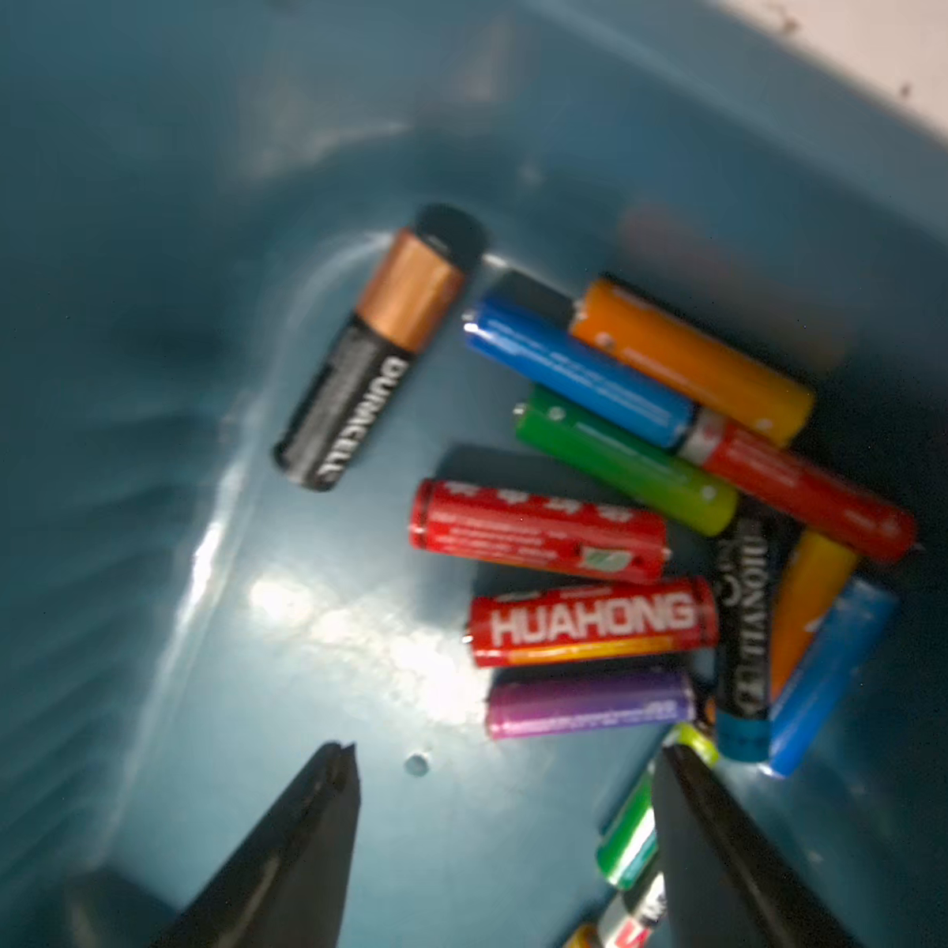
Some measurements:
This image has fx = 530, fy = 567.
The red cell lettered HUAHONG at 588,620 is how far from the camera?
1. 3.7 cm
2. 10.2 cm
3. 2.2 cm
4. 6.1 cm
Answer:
2
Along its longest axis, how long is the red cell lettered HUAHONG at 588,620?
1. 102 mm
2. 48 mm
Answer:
2
